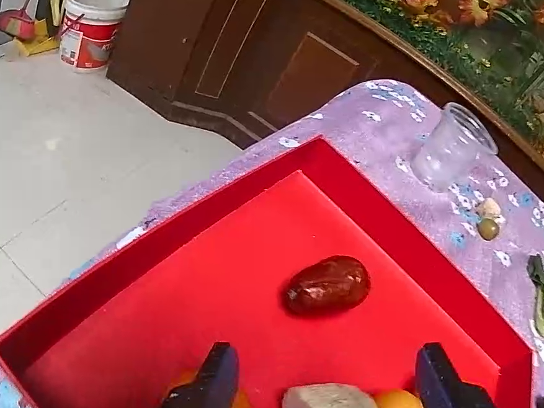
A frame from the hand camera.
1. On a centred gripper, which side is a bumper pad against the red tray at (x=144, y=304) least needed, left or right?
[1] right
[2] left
1
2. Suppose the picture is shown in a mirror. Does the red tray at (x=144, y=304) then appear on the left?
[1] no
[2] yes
1
